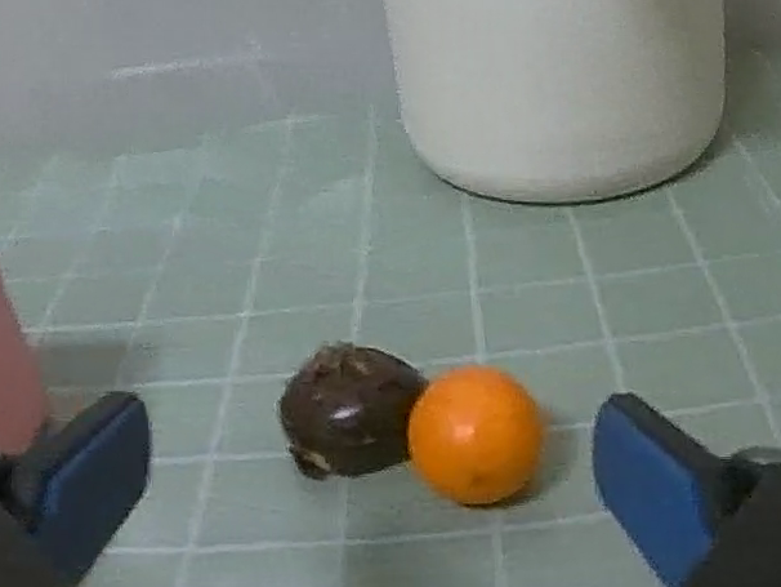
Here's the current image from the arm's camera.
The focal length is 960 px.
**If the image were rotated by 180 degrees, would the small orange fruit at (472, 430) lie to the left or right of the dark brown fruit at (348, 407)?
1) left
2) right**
1

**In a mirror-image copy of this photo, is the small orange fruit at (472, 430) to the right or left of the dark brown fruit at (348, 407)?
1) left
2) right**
1

